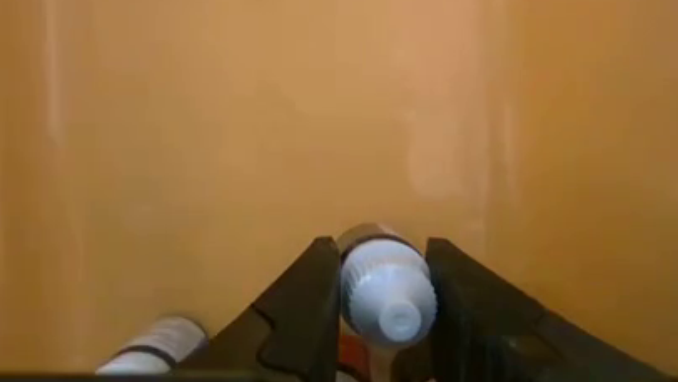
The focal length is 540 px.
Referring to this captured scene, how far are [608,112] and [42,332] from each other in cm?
14.0

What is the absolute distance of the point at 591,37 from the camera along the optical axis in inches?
4.82

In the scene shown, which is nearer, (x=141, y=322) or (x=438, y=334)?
(x=438, y=334)

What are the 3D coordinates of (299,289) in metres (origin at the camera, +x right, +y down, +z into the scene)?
(-0.006, 0.014, 0.080)

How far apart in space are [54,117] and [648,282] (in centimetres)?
14.4

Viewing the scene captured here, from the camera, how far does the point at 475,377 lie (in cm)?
7.9

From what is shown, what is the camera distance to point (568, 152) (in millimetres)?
124

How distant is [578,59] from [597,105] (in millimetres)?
11

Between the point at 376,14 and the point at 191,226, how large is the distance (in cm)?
6.6

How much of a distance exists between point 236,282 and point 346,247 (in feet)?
0.12

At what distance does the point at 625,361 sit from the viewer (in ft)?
0.20

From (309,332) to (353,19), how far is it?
8.1 centimetres

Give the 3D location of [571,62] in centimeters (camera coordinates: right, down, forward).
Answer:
(5.3, -2.9, 12.3)

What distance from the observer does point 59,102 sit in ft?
0.41

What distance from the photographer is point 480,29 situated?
0.12 metres

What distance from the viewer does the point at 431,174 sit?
0.12 metres

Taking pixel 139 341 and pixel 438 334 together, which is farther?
pixel 139 341

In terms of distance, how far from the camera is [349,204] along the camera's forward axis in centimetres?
12.6

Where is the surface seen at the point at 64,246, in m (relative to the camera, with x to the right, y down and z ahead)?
(-0.064, 0.013, 0.127)

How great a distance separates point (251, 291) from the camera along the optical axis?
0.13 meters

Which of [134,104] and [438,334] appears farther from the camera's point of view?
[134,104]
